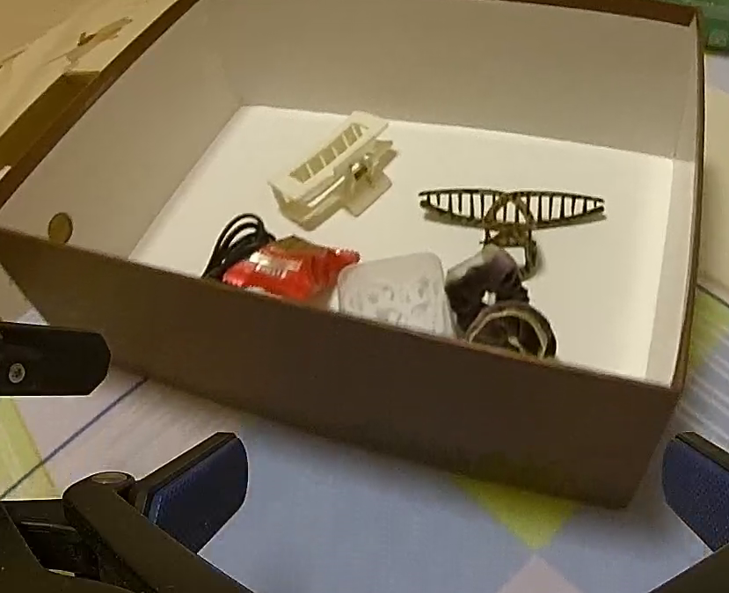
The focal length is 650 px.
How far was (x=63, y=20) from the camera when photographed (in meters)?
1.435

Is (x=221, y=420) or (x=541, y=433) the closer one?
(x=541, y=433)

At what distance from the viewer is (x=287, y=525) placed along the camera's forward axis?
297 mm

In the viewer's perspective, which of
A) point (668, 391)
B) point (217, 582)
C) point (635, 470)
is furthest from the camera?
point (635, 470)

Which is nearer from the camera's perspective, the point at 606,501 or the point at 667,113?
the point at 606,501

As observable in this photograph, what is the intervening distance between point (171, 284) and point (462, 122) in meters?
0.259

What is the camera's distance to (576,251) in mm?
359

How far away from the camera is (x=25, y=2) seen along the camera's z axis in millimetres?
1338

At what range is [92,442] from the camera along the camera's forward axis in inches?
13.58

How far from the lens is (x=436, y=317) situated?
32.0cm

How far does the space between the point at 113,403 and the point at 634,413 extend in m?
0.284

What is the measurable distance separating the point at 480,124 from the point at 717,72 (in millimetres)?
198

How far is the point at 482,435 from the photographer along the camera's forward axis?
0.818ft

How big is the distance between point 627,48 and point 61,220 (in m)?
0.346

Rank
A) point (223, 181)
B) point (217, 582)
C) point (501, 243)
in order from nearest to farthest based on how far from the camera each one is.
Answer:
point (217, 582), point (501, 243), point (223, 181)

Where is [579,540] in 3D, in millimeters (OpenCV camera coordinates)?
(92, 108, 264)

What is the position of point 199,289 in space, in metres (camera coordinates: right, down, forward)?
(-0.062, -0.002, 0.243)

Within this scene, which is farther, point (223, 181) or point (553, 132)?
point (223, 181)

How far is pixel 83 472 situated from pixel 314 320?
7.78 inches

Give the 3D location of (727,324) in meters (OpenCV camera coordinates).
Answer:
(0.191, 0.016, 0.311)

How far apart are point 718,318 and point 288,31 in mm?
331

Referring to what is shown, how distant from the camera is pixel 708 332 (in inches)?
12.26

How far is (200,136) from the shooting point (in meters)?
0.470
